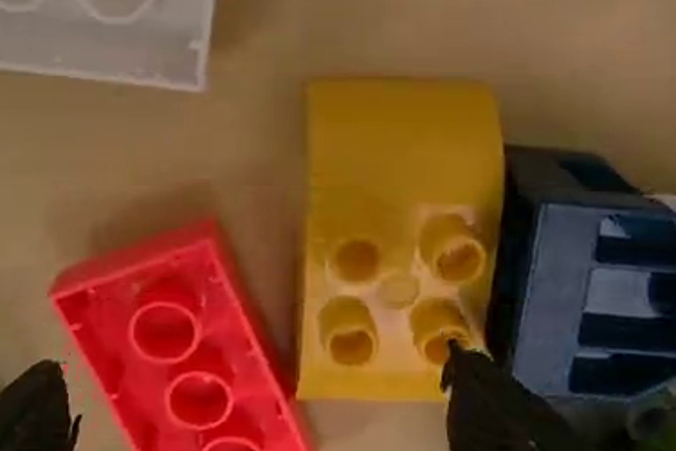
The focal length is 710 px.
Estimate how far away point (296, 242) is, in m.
0.139
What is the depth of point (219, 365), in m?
0.136
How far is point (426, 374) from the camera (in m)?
0.124
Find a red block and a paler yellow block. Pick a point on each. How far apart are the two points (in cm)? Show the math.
Red block: pixel (172, 341), depth ~ 13.3 cm
Paler yellow block: pixel (408, 165), depth ~ 11.6 cm
Difference in the image plane ~ 5.3 cm
Depth difference = 13.3 - 11.6 = 1.7 cm
Distance = sqrt(difference in the image plane**2 + depth difference**2) = sqrt(5.3**2 + 1.7**2) = 5.6 cm
